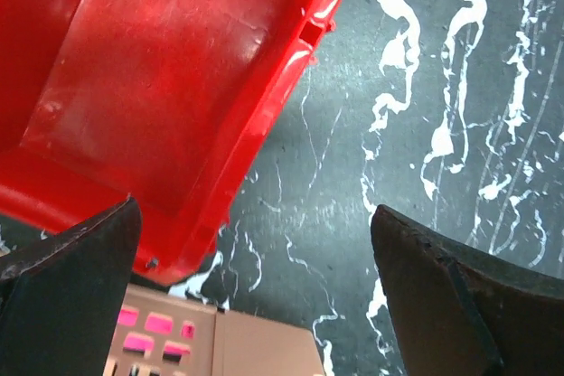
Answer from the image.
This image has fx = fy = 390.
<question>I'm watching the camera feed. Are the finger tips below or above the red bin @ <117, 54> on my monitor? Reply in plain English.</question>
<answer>The finger tips appear below the red bin @ <117, 54> in the image.</answer>
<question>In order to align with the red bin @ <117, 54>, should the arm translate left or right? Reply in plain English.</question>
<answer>Relative to the end effector, the red bin @ <117, 54> falls on the left.</answer>
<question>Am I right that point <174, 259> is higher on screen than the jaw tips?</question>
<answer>No.</answer>
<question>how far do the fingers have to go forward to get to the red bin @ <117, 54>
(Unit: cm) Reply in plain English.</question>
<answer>Projected onto the approach axis, the distance from the fingertips to the red bin @ <117, 54> comes to 9.8 cm.</answer>
